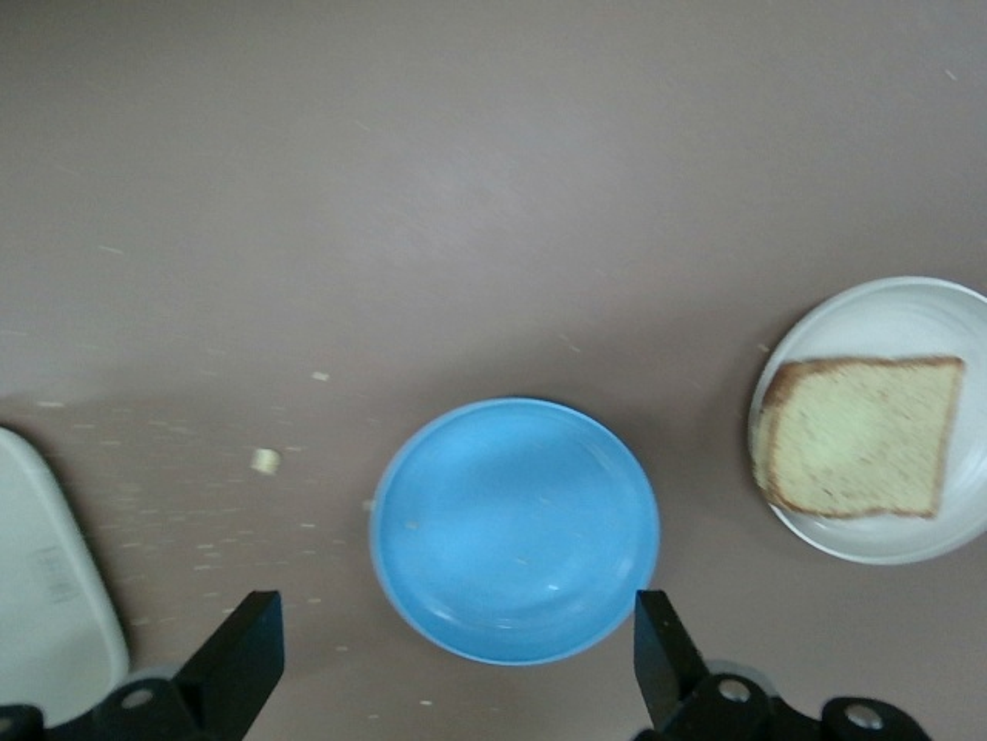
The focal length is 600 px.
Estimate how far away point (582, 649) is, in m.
0.429
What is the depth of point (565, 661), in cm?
46.1
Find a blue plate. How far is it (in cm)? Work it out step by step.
Pixel: (515, 517)
Edge pixels: (372, 531), (657, 531)
Apparent size = 657 - 372 = 285 px
Real size ~ 20.0 cm
Distance from the camera = focal length * real size / apparent size = 600 * 20.0 / 285 = 42.1 cm
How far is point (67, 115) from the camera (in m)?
0.389
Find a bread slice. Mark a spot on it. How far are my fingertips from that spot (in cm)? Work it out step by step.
Where the fingertips would meet: pixel (460, 603), depth ~ 16.4 cm
Bread slice: pixel (852, 431), depth ~ 39.7 cm
Forward = object depth - fingertip depth = 39.7 - 16.4 = 23.3 cm
Right of the fingertips ~ 24.7 cm
Down from the fingertips ~ -2.6 cm
Total distance = sqrt(forward**2 + right**2 + down**2) = sqrt(23.3**2 + 24.7**2 + (-2.6)**2) = 34.1 cm
